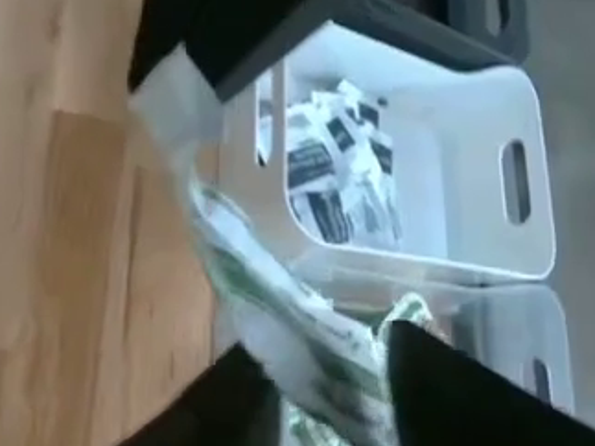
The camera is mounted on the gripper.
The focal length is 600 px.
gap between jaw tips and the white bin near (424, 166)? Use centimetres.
33.3 centimetres

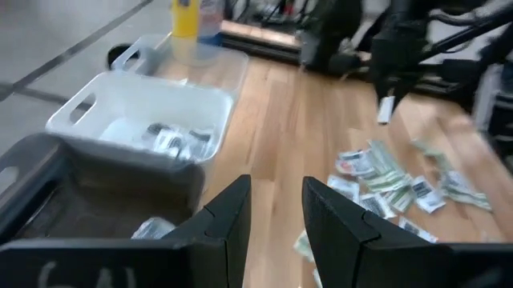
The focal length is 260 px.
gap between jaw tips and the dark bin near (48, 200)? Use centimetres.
32.3 centimetres

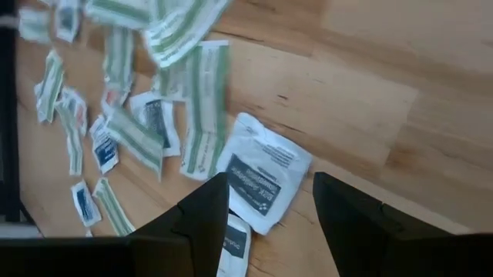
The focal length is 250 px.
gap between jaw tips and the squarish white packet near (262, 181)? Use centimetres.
3.2 centimetres

